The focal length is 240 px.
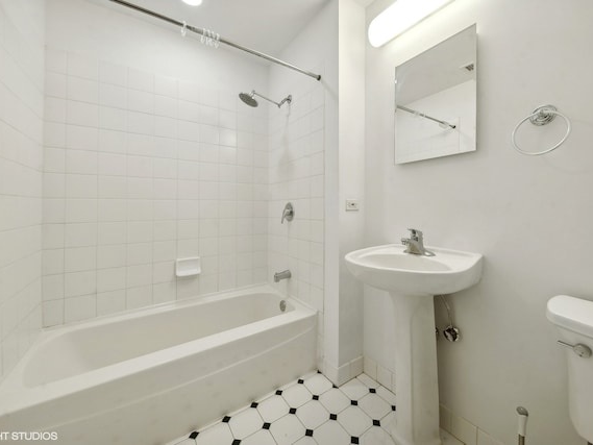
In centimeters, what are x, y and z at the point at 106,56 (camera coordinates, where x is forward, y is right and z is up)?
(158, -121, 107)

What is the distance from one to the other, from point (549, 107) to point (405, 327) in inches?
38.5

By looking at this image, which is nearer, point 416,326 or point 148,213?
point 416,326

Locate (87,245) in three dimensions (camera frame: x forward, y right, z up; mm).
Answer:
(1535, -1298, -142)

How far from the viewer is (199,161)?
6.10 ft

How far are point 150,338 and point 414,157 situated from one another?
6.59 feet

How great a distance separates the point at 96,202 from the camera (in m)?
1.55

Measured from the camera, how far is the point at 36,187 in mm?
1350

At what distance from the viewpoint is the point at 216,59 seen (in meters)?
1.92

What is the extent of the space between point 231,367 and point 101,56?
2044 millimetres

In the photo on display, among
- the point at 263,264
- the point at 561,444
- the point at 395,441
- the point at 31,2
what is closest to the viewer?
the point at 561,444

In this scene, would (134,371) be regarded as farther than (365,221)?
No

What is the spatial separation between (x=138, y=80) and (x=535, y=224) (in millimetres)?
2325

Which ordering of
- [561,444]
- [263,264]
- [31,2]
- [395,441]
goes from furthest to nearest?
[263,264]
[31,2]
[395,441]
[561,444]

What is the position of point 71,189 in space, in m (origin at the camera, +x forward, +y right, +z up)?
(1.49, -1.35, 0.20)

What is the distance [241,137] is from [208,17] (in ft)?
2.57

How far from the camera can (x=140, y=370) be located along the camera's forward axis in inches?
40.9

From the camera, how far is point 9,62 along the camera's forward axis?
108 cm

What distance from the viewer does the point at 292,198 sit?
1.84 m

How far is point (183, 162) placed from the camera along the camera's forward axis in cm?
180

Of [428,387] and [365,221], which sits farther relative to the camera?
[365,221]

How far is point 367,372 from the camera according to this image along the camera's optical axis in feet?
5.00

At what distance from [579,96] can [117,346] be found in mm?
2534
